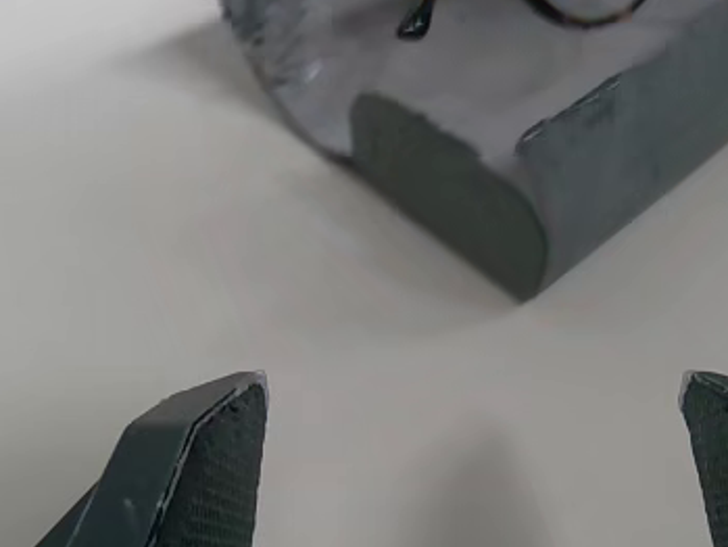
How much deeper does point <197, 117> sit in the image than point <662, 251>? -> 1.4 inches.
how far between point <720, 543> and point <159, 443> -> 2.5 inches.
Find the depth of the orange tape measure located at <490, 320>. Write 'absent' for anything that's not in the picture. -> absent
